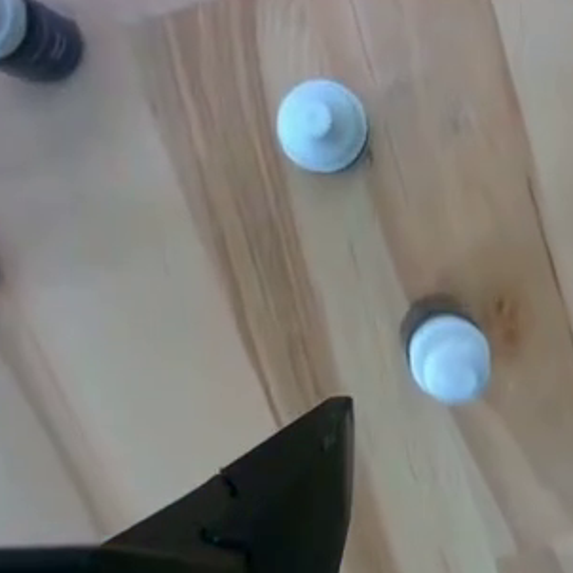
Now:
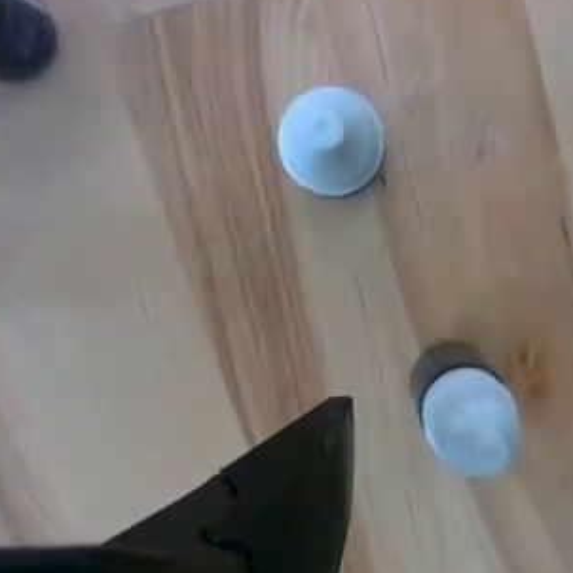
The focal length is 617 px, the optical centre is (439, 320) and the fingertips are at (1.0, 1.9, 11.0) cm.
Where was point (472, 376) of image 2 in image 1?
[451, 323]
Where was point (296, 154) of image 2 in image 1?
[292, 139]
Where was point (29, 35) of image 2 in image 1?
[60, 41]
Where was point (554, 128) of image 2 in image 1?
[520, 105]
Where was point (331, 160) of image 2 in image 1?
[322, 143]
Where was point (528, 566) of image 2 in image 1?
[510, 488]
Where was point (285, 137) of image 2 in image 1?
[282, 125]
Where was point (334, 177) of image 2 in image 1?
[326, 157]
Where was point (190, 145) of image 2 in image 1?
[201, 132]
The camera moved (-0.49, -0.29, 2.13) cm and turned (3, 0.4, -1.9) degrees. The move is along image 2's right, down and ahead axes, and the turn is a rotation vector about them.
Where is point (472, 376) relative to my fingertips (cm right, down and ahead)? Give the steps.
Match in image 1: (451, 323)
Lens distortion: small
With the camera's turn undone = (451, 323) rotated by (-3, -0.4, 1.9) degrees = (446, 356)
Parallax in x = 446 - 472 = -26 px
Pixels from centre = 446 - 439 = 7 px
Depth = (focal length × move right - pixels from centre × move ahead) / parallax = (617 × (-0.49) - 7 × 2.13) / (-26) = (-302.33 - 14.91) / (-26) = -317.24 / (-26) = 12.2 cm
Right of the camera = (x - centre x) × depth / focal length = (472 - 439) × 12.2 / 617 = 0.7 cm
Down from the camera = (y - centre y) × depth / focal length = (376 - 320) × 12.2 / 617 = 1.1 cm
From the fingertips = (right, down, depth) - fingertips = (0.7, 1.1, 12.2) - (1.0, 1.9, 11.0) = (-0.3, -0.8, 1.2) cm
Would the fingertips close on that exact spot? maybe
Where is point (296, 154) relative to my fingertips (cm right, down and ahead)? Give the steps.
Match in image 1: (292, 139)
Lens distortion: small
With the camera's turn undone = (292, 139) rotated by (-3, -0.4, 1.9) degrees = (295, 169)
Parallax in y = 169 - 154 = 15 px
Pixels from centre = 169 - 320 = -151 px
Depth = (focal length × move down - pixels from centre × move ahead) / parallax = (617 × (-0.29) - (-151) × 2.13) / 15 = (-178.93 - (-321.63)) / 15 = 142.7 / 15 = 9.5 cm
Right of the camera = (x - centre x) × depth / focal length = (296 - 439) × 9.5 / 617 = -2.2 cm
Down from the camera = (y - centre y) × depth / focal length = (154 - 320) × 9.5 / 617 = -2.6 cm
From the fingertips = (right, down, depth) - fingertips = (-2.2, -2.6, 9.5) - (1.0, 1.9, 11.0) = (-3.2, -4.5, -1.5) cm
Would the fingertips close on that exact spot? no
